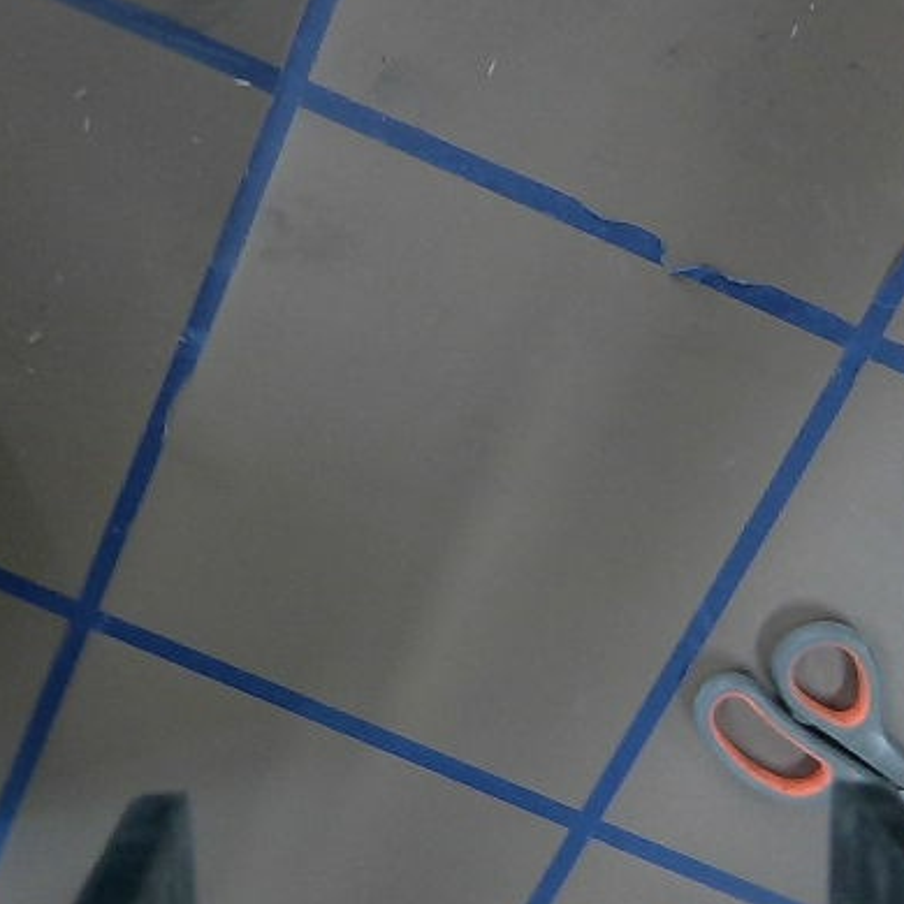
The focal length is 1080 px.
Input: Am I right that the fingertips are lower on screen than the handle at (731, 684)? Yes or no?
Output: yes
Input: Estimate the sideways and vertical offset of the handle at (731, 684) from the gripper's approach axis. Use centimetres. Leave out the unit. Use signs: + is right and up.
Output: [11, -8]
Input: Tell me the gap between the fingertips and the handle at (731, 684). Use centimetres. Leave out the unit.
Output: 32
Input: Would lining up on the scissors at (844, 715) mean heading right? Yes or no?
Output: yes
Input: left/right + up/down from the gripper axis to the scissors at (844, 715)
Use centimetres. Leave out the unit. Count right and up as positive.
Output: [16, -9]
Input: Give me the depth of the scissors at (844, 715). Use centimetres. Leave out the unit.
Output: 45
